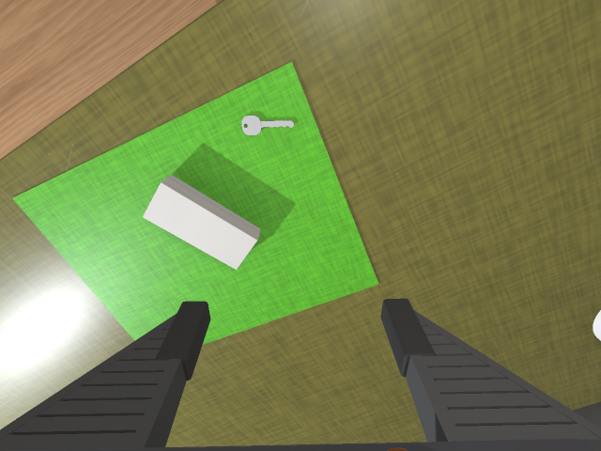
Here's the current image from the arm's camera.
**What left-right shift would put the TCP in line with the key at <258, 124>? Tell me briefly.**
Best guess: 36 mm to the left.

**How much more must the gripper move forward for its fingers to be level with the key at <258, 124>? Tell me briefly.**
Estimated 245 mm.

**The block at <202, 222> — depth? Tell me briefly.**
Estimated at 326 mm.

